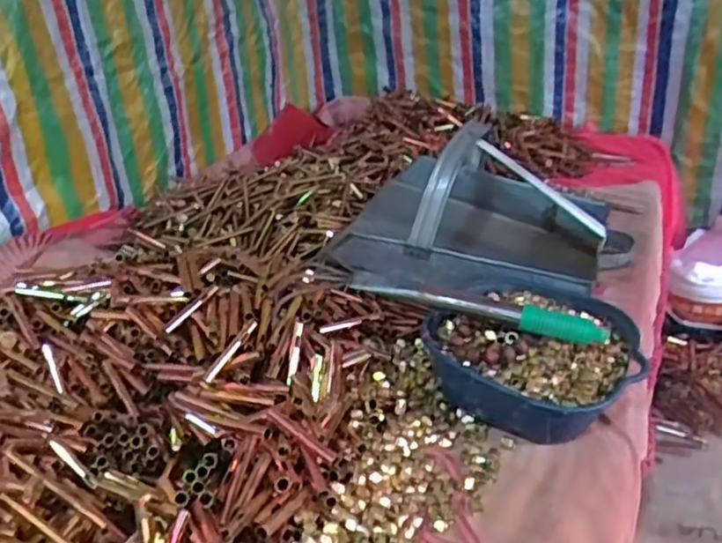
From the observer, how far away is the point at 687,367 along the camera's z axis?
4.866ft

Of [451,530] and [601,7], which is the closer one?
[451,530]

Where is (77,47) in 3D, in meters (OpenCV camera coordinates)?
(-0.504, -0.397, 1.116)

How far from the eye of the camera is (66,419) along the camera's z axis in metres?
0.647

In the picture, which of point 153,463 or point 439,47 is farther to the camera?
point 439,47

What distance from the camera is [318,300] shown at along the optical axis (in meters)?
0.758

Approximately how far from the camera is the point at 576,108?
1.726 m

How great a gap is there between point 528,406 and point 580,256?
52.5 cm

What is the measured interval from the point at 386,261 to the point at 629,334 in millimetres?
329

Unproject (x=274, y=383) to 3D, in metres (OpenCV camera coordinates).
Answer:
(-0.089, 0.114, 0.645)

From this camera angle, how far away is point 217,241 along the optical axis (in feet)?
3.564

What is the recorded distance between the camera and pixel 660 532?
1.117m

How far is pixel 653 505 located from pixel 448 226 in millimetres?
641

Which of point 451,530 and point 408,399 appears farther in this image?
point 408,399

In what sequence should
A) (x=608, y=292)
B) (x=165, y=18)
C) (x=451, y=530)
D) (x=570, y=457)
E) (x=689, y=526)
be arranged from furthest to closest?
(x=165, y=18) → (x=689, y=526) → (x=608, y=292) → (x=570, y=457) → (x=451, y=530)

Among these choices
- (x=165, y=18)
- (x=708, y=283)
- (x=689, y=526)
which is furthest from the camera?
(x=708, y=283)

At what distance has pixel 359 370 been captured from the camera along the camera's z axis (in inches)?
27.54

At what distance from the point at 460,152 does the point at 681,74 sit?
1000mm

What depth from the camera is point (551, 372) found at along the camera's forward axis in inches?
24.82

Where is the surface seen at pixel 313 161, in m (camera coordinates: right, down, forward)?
(-0.094, -0.218, 1.249)

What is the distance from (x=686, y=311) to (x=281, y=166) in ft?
3.620

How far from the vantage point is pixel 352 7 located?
157.5cm

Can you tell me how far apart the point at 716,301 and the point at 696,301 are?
4.7 cm
